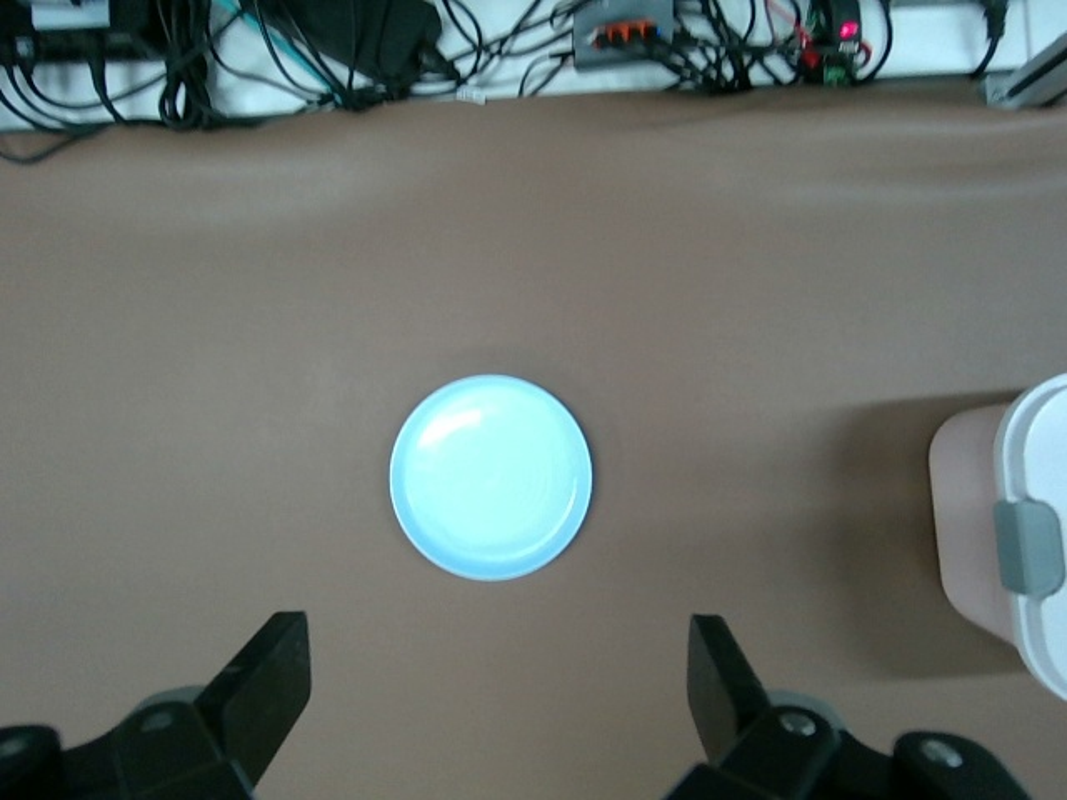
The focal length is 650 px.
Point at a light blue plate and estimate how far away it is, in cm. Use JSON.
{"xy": [490, 470], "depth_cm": 60.4}
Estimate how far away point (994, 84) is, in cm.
61.7
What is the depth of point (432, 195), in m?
0.625
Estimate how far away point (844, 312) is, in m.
0.610
